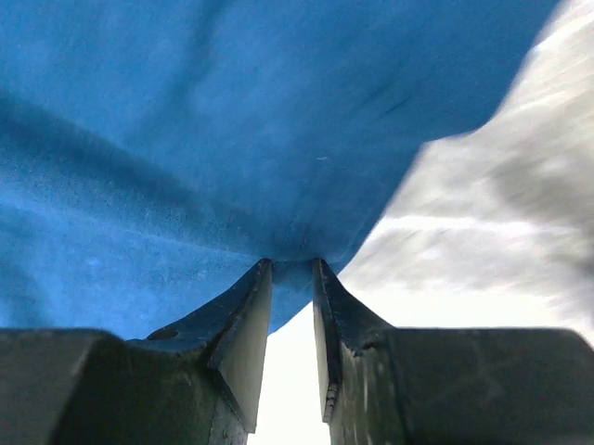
measured distance the surface at (526, 90) to the surface at (71, 221)	166 mm.
the surface at (405, 213) camera distance	133 mm.
camera depth of the surface at (71, 221)	144 mm.
farther of the surface at (526, 90) and the surface at (392, 310)	The surface at (392, 310).
the surface at (50, 309) or the surface at (577, 260) in front	The surface at (577, 260).
3D distance between the surface at (50, 309) and the surface at (405, 213)	175 mm.
